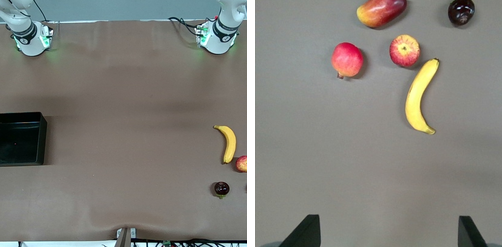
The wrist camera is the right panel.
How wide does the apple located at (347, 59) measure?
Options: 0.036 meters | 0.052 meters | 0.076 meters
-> 0.076 meters
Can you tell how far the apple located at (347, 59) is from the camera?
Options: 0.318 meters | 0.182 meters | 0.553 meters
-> 0.553 meters
